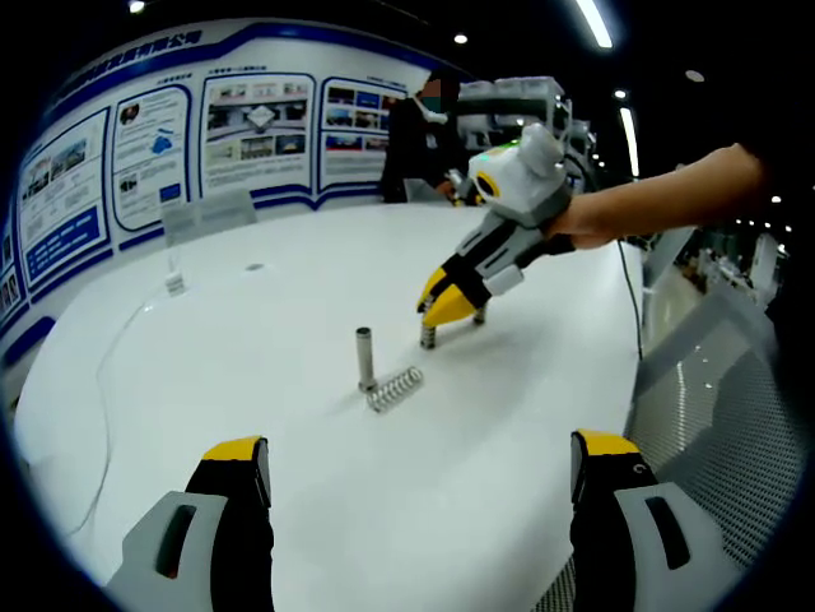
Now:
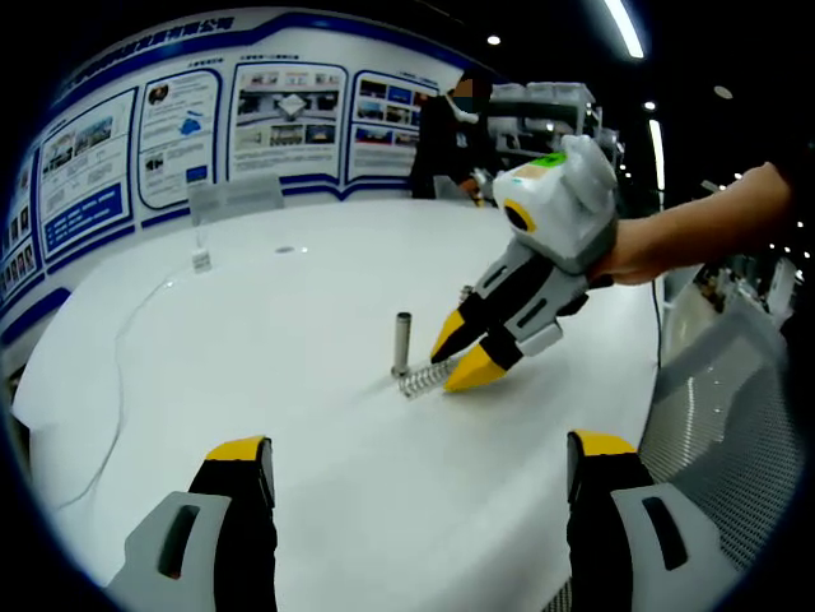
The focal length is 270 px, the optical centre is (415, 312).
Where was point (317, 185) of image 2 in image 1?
[290, 196]
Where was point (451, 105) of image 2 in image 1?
[419, 106]
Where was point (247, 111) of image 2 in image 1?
[217, 126]
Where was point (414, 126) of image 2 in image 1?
[383, 131]
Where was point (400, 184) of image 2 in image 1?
[372, 189]
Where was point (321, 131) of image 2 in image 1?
[291, 142]
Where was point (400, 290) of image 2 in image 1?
[368, 298]
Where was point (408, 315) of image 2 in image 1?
[367, 330]
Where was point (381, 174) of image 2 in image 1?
[352, 180]
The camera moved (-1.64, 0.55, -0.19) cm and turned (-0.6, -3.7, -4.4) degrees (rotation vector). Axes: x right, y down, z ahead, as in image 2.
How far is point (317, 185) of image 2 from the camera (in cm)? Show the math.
Match in image 1: (290, 196)
Lens distortion: too large to triangulate
Depth by eye ~ 200.8 cm
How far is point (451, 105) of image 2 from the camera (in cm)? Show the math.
Match in image 1: (419, 106)
Lens distortion: too large to triangulate
Depth by eye ~ 115.4 cm
